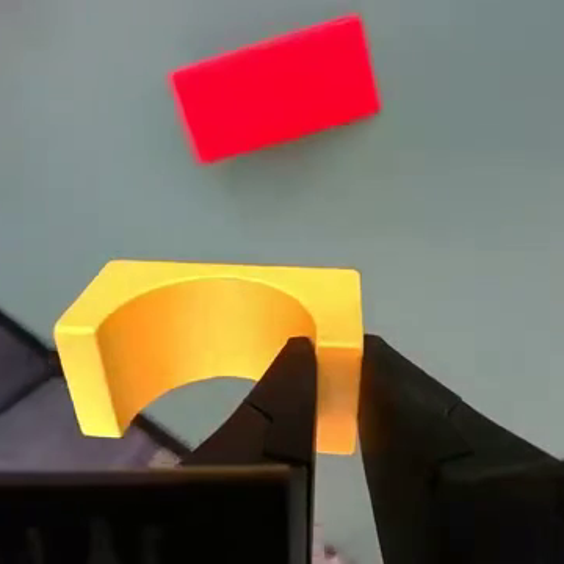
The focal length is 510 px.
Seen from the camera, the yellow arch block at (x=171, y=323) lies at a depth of 114 mm.
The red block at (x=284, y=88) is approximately 29 mm in width.
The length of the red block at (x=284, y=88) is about 59 mm.
